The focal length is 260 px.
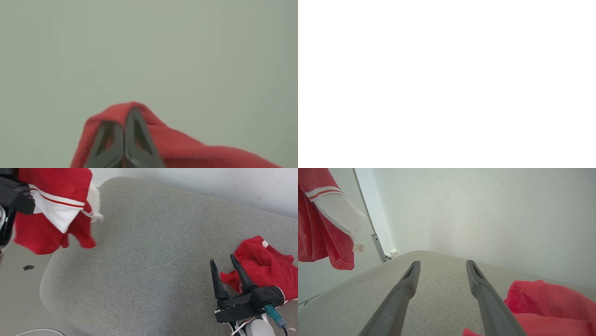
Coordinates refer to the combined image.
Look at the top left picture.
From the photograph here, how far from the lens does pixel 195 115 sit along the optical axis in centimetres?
57.9

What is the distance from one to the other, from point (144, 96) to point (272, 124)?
0.270m

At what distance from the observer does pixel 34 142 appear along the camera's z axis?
0.613 meters

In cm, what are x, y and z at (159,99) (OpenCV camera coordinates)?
(2.3, 3.5, 58.3)

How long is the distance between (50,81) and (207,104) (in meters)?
0.365

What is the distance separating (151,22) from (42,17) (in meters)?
0.249

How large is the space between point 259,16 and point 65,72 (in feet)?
1.389

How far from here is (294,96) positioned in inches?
21.93

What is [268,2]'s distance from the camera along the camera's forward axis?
0.546 meters

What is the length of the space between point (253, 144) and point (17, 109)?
55.4 centimetres

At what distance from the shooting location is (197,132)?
0.582 meters

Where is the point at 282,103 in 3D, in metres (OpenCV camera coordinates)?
(0.269, 0.041, 0.560)

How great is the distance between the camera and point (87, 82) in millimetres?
590

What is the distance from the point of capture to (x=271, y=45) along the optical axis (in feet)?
1.817

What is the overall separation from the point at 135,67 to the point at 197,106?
6.23 inches

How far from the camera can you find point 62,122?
23.73 inches

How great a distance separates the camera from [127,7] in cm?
56.6

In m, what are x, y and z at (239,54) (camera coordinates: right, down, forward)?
(0.182, -0.059, 0.561)
